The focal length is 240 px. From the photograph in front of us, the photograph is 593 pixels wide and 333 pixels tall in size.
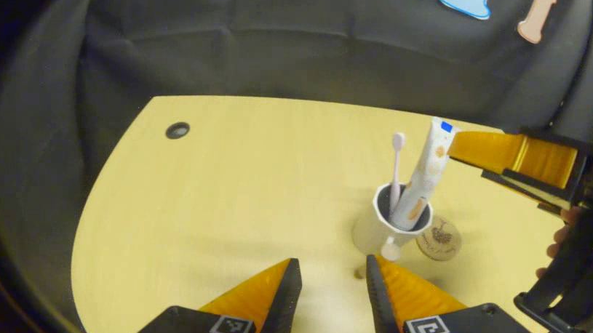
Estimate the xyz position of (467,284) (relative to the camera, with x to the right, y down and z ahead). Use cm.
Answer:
(30.8, 26.0, 29.4)

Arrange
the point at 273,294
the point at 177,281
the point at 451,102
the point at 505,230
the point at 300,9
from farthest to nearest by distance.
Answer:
the point at 451,102, the point at 300,9, the point at 505,230, the point at 177,281, the point at 273,294

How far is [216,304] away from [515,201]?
734 millimetres

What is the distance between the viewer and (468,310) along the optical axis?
5.6 centimetres

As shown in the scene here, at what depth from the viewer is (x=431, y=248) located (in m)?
0.35

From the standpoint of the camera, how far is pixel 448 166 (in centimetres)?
51.3

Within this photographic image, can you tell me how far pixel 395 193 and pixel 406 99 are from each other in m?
0.53

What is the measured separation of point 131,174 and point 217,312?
1.539ft

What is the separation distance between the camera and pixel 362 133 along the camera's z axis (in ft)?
1.86

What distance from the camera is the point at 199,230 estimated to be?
1.157 feet

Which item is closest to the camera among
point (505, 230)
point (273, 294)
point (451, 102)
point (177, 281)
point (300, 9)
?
point (273, 294)

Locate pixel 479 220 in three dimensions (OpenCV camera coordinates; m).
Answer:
(0.409, 0.147, 0.397)

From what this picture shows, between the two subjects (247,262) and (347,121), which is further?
(347,121)

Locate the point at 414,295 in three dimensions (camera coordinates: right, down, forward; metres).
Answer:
(0.055, 0.073, 0.087)

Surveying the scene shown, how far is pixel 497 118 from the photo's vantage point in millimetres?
666

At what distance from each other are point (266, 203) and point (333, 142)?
0.23m

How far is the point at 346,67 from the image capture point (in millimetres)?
613

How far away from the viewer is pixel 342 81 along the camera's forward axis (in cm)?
64.9

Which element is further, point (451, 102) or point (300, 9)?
point (451, 102)

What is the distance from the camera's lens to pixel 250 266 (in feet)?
1.04

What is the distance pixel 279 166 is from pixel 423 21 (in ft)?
1.95

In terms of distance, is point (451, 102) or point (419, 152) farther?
point (451, 102)

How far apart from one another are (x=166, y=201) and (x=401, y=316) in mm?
423
